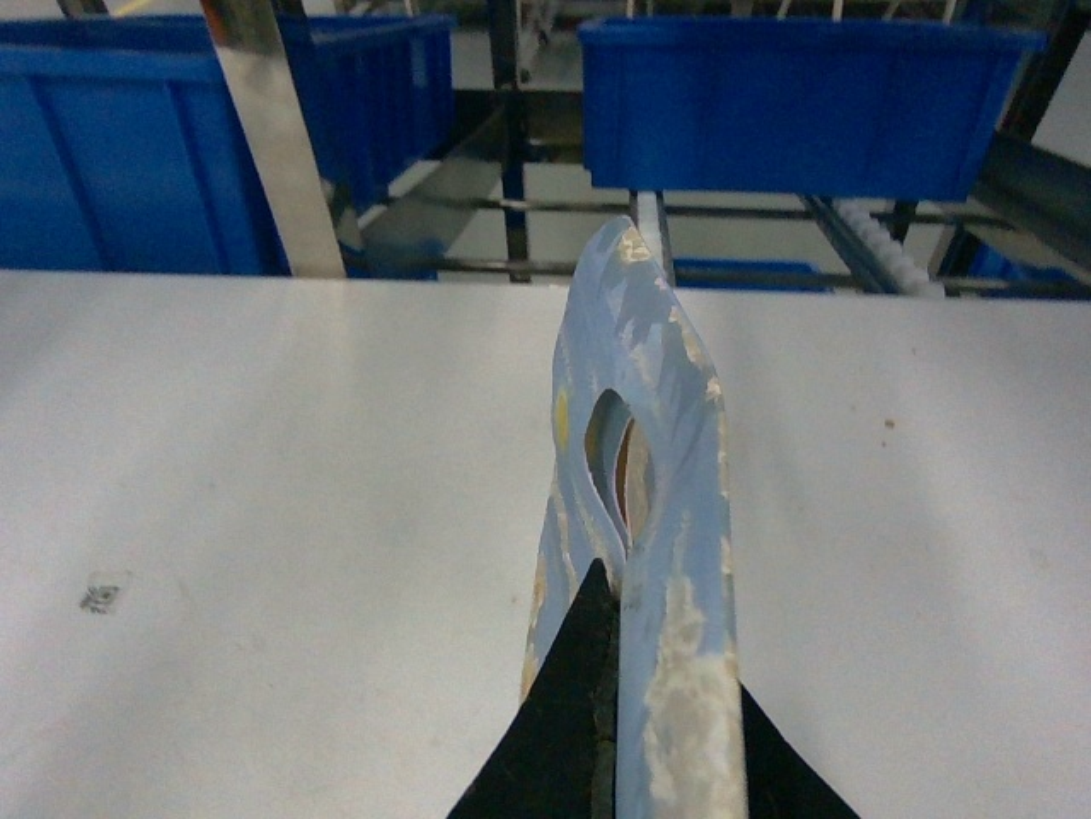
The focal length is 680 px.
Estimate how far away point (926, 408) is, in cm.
36.0
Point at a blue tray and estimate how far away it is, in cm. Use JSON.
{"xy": [699, 103], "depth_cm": 76.2}
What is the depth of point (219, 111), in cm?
46.0
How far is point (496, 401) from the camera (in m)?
0.370
